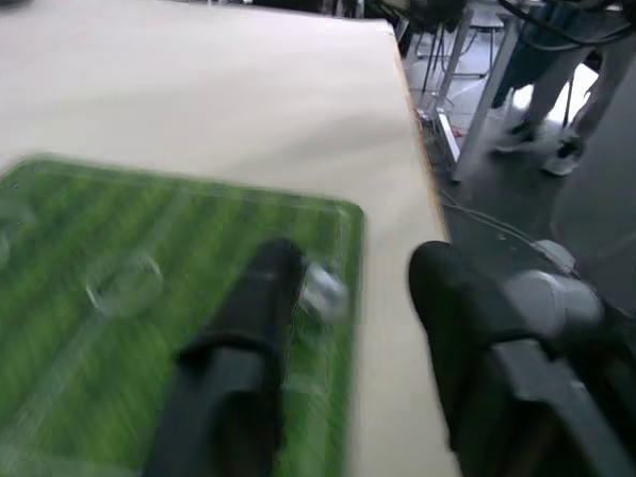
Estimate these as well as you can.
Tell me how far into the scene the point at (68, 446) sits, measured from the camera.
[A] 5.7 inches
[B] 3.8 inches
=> A
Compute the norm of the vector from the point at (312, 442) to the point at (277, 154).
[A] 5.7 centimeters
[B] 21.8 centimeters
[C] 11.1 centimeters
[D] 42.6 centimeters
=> B
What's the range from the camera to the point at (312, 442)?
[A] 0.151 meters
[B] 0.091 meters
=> A
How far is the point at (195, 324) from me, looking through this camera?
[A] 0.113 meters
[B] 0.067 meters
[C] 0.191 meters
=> C
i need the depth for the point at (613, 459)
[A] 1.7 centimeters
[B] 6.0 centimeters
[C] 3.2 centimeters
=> B
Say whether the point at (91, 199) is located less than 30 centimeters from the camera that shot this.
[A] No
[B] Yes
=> B
